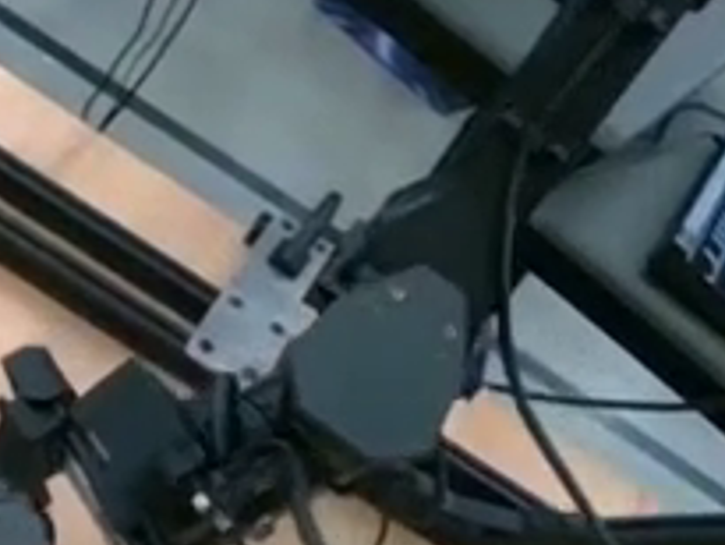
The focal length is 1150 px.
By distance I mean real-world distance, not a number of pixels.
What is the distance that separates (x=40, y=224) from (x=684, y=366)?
50.8 centimetres

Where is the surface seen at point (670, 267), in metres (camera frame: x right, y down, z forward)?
(0.237, -0.001, 0.933)

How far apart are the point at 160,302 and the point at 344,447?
0.323m

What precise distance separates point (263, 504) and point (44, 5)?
2.375 metres

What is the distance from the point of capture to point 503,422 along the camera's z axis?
80.9cm

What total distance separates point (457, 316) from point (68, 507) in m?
0.241

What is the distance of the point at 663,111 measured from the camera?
48.58 inches

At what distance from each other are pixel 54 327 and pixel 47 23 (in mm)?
2073

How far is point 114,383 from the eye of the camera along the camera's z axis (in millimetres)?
424

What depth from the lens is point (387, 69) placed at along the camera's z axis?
3323mm

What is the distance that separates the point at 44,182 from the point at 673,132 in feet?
2.327

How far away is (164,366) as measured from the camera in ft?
2.194

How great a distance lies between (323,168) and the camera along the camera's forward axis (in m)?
2.725

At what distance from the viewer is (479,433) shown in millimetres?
785

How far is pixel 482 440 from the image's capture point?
0.780 m

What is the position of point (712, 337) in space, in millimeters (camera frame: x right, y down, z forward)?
(268, 54, 921)

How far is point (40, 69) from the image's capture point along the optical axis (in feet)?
7.889

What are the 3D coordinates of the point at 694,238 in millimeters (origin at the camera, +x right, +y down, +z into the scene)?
(262, -23, 957)
